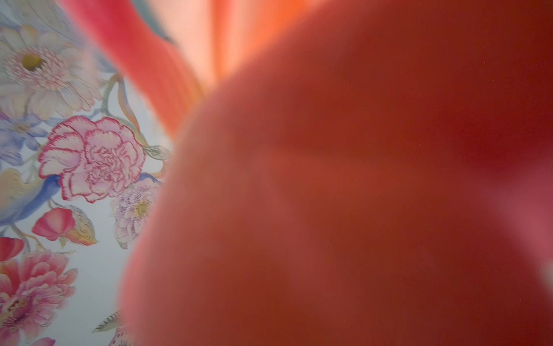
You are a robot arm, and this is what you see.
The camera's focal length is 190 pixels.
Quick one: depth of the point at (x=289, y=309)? 6.7 cm
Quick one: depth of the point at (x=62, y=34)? 29.9 cm
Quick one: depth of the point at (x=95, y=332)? 34.9 cm
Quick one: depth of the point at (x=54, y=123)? 29.2 cm
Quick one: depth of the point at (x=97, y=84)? 34.5 cm
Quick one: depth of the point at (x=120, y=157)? 38.6 cm
